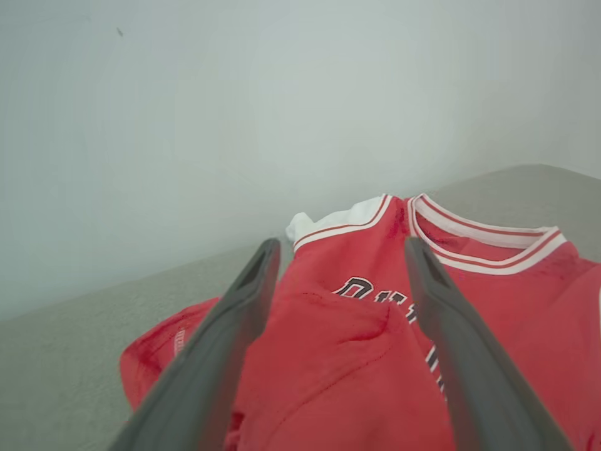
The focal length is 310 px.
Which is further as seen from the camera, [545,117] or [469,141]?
[545,117]

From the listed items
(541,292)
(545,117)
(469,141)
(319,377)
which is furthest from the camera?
(545,117)

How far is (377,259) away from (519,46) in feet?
2.10

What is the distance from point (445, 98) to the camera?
1.893 feet

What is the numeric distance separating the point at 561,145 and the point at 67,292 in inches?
45.95

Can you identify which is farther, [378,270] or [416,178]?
[416,178]

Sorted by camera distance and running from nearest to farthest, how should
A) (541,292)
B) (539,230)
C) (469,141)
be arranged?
(541,292), (539,230), (469,141)

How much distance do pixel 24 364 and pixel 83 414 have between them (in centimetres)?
9.3

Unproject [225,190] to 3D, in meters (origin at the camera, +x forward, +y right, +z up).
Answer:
(0.503, -0.115, 0.056)

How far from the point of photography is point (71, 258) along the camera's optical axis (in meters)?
0.46

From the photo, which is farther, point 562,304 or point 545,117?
point 545,117

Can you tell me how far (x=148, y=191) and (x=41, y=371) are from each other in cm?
27.2

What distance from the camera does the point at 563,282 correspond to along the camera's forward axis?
234mm

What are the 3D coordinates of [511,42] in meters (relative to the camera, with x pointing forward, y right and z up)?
(0.578, 0.437, 0.385)

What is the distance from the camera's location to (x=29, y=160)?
40.5 cm

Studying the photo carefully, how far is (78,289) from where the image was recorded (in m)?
0.48

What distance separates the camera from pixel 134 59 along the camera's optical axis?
1.322ft

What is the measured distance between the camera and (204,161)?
476 mm

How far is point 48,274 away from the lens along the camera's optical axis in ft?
1.51

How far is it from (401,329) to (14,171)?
1.599 feet

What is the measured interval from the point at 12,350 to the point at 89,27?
13.87 inches

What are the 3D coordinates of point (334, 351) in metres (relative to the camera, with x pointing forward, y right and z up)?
(0.184, 0.022, -0.079)

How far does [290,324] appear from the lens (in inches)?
7.58
